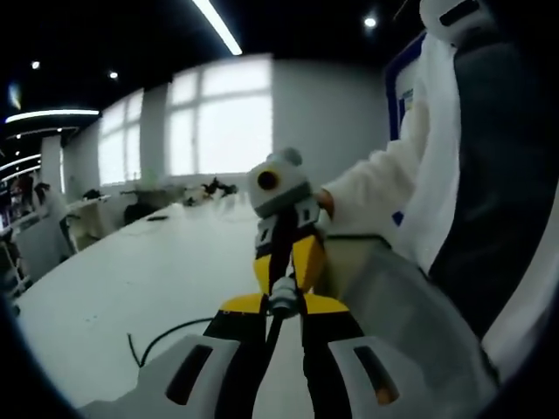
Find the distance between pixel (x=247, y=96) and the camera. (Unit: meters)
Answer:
approximately 2.100 meters
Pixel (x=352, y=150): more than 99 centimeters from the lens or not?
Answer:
yes
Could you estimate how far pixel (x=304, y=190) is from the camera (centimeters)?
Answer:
approximately 22.3 centimeters
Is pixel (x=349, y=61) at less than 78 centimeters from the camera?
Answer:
no
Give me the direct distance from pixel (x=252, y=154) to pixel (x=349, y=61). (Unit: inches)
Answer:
approximately 76.2 inches
